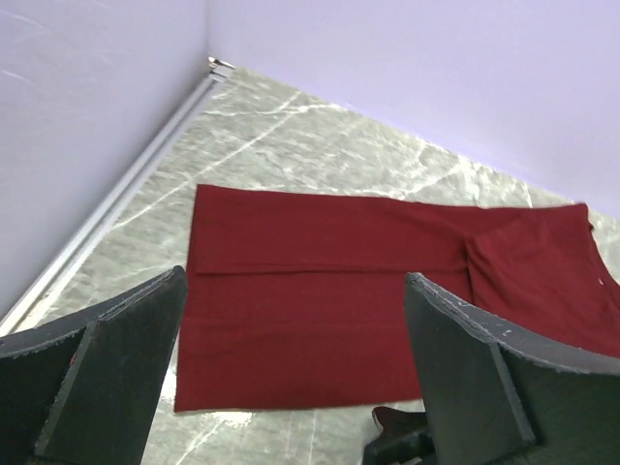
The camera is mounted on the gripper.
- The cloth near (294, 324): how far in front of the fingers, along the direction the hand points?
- About 4.2 in.
